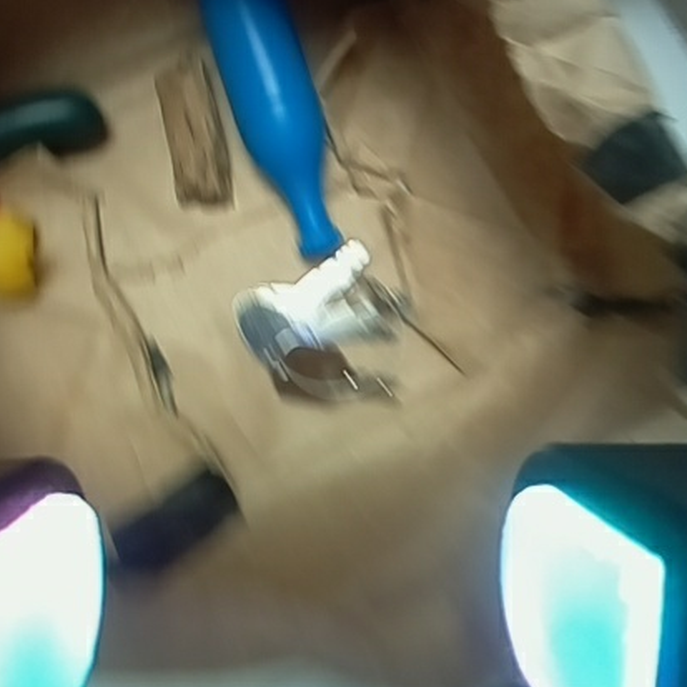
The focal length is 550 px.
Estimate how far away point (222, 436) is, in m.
0.211
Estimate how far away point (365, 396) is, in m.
0.213
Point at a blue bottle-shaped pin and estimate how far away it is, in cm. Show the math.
Location: (252, 30)
Edge pixels: (237, 122), (316, 96)
Apparent size = √((316 - 237)² + (122 - 96)²) = 83 px
Real size ≈ 3.2 cm
Depth = focal length · real size / apparent size = 550 · 3.2 / 83 = 21.2 cm
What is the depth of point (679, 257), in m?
0.114
